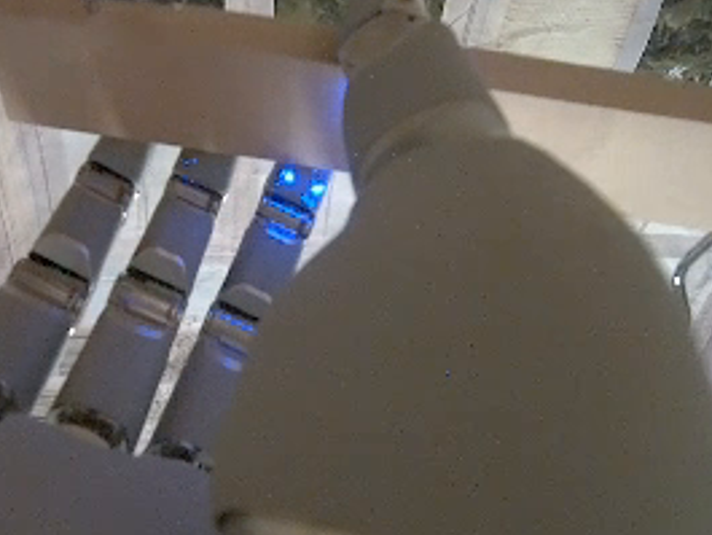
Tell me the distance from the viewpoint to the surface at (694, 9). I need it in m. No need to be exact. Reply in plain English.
The estimated depth of the surface at (694, 9) from the camera is 0.61 m.
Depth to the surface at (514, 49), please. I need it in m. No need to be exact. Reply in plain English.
The distance from the camera to the surface at (514, 49) is 0.60 m.
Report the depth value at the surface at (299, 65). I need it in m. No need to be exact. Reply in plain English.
The z-distance from the camera to the surface at (299, 65) is 0.13 m.
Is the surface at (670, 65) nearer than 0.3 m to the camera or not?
Nope.
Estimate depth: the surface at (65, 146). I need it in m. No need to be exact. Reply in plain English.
The surface at (65, 146) is at a depth of 0.54 m.
